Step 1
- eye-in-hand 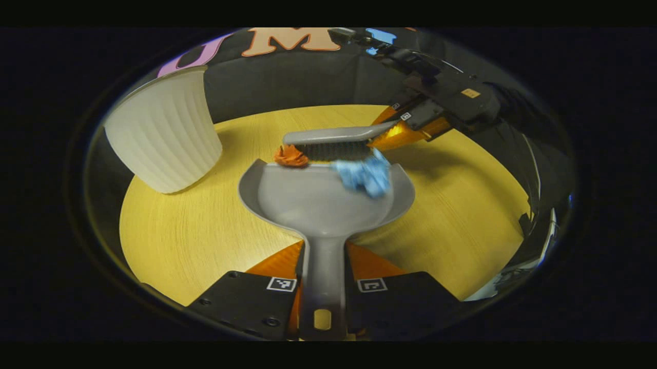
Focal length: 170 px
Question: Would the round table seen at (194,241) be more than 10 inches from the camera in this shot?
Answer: No.

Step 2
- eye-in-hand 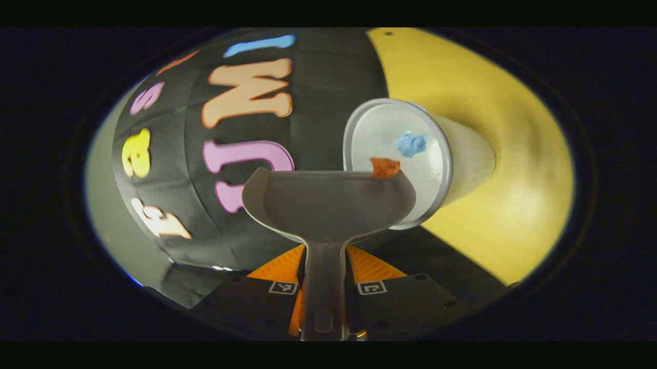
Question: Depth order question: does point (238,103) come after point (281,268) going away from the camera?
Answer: Yes.

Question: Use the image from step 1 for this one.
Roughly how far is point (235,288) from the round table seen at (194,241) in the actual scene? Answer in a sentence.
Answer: The straight-line distance between point (235,288) and the round table seen at (194,241) is 6.0 inches.

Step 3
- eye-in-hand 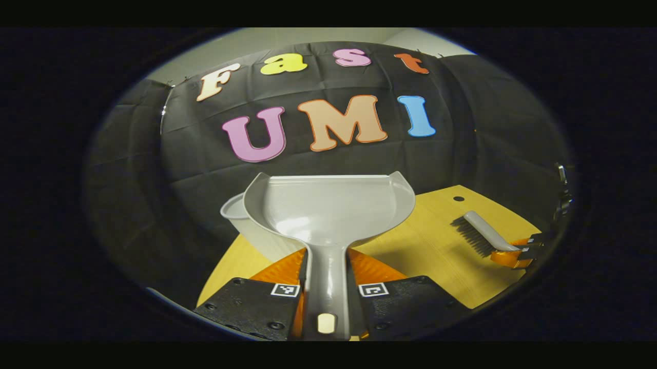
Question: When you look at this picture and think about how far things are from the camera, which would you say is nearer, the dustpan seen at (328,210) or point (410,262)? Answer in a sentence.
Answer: Checking the dustpan seen at (328,210) against point (410,262), the one with less depth is the dustpan seen at (328,210).

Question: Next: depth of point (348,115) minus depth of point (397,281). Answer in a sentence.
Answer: Along the optical axis, point (348,115) lies beyond point (397,281) by 21.5 inches.

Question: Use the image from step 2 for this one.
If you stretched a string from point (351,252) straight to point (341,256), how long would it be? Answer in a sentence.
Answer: In the real scene, point (351,252) and point (341,256) are separated by 0.6 inches, point to point.

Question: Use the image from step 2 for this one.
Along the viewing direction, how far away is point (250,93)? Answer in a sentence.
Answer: The distance between the camera and point (250,93) comes out to 15.6 inches.

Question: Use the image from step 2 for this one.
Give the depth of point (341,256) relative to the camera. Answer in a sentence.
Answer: In camera coordinates, point (341,256) has a depth of 4.0 inches.

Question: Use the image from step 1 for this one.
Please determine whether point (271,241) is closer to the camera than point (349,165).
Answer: Yes.

